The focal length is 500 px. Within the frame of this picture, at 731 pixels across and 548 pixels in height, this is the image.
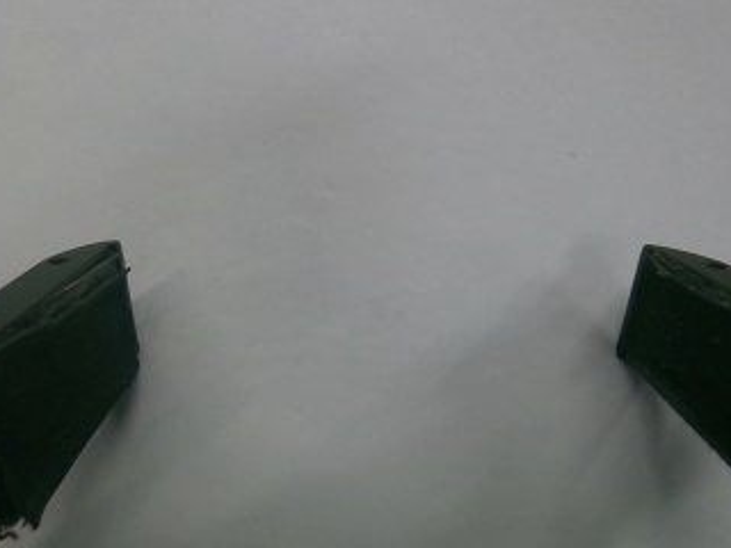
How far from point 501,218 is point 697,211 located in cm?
4.7

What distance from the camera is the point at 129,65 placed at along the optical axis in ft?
0.400

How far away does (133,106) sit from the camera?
11.8 cm

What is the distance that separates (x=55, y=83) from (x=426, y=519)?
131mm

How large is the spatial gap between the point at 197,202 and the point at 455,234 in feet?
0.193

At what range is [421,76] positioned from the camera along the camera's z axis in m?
0.127

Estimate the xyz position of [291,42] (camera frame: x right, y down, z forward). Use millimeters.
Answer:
(-19, -60, 128)

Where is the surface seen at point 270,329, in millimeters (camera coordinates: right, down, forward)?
(-20, 12, 103)

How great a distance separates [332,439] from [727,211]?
10.6cm

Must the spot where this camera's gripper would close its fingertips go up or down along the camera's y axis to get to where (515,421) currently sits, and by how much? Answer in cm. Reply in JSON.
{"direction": "down", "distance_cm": 2.2}

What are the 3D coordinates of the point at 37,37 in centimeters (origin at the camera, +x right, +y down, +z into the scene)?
(-8.4, -6.1, 12.3)

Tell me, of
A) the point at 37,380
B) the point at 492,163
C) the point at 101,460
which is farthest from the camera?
the point at 492,163

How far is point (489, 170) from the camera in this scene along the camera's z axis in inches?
4.68

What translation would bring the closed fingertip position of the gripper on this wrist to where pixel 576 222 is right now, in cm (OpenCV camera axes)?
(4.4, -1.9, 0.2)

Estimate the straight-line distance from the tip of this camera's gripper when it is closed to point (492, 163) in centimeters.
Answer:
4.3

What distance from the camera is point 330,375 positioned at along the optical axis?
101 millimetres

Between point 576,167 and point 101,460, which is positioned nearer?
point 101,460

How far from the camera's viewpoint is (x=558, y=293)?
110 mm

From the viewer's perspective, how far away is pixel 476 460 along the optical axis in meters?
0.098

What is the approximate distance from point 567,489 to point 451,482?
0.075 feet

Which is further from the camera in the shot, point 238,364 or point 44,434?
point 238,364

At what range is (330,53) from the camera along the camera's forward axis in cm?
12.8

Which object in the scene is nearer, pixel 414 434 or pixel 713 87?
pixel 414 434

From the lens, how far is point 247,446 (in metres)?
0.096

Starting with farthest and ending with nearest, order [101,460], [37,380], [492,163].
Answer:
[492,163]
[101,460]
[37,380]

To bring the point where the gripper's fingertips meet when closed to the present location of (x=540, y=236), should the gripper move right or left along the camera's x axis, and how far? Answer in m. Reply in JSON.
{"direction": "right", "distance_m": 0.035}
